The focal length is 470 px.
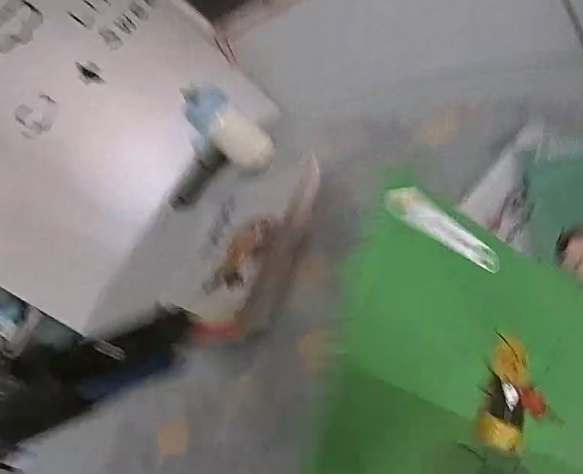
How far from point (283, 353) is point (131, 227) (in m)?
1.46

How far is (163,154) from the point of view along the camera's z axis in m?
1.78

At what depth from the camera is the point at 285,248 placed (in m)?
0.48

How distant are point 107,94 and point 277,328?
1536 mm

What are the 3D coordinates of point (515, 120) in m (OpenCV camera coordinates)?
(0.211, -0.125, 0.408)

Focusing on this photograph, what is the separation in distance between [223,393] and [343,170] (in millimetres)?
295

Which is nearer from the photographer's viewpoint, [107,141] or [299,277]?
[299,277]

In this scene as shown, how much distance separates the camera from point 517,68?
18.75 inches

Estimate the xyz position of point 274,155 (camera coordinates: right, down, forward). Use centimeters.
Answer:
(-2.5, -13.2, 75.2)

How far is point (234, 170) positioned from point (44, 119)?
1.10 meters

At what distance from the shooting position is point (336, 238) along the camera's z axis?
0.47 m

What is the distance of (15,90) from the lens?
1462mm

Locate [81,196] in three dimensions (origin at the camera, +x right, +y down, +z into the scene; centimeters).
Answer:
(-75.7, -18.5, 162.1)

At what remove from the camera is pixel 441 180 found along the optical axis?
42.3cm

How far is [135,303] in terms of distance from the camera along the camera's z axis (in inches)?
31.12

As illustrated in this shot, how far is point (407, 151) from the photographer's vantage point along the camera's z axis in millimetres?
499

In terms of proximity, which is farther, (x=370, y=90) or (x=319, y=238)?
(x=370, y=90)

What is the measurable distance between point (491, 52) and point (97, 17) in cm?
160.8

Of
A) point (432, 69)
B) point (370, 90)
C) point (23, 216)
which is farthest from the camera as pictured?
point (23, 216)

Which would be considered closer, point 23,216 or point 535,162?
point 535,162

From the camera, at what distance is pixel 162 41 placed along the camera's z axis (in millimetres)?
1762

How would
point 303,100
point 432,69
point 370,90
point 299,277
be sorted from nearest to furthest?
point 299,277, point 432,69, point 370,90, point 303,100

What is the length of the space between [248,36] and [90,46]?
1.23m
